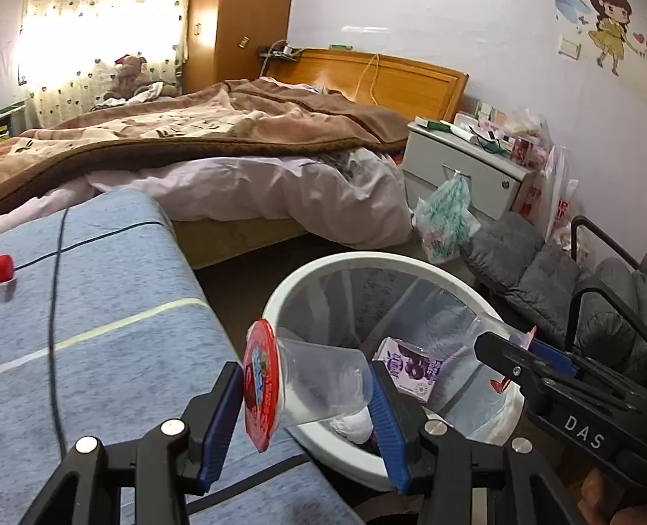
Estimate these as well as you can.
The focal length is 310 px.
The difference in camera distance, pixel (x=541, y=288) minus pixel (x=251, y=401), is 35.4 centimetres.
In the depth comparison of pixel (x=110, y=419) and pixel (x=145, y=283), the closer one is pixel (x=110, y=419).
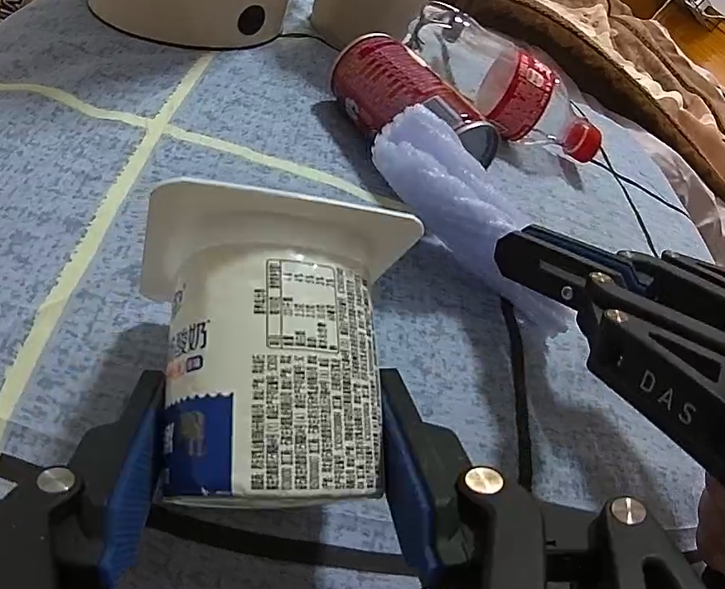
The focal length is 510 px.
In the depth comparison of pixel (x=20, y=301) and pixel (x=501, y=107), the closer one is pixel (x=20, y=301).
